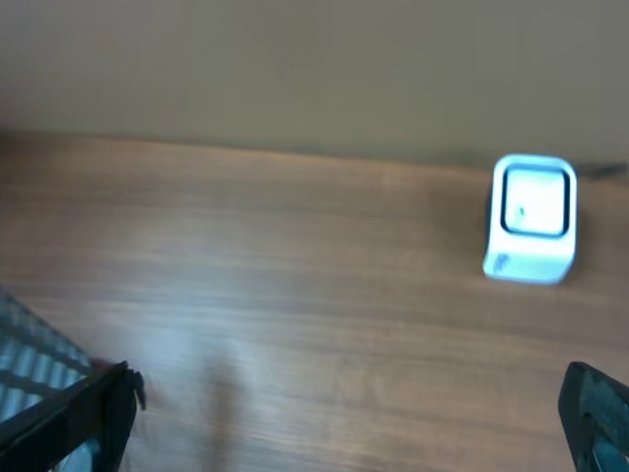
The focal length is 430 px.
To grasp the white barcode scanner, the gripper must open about 93 millimeters.
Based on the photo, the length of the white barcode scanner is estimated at 144 millimeters.
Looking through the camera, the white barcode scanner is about 459 millimeters away.
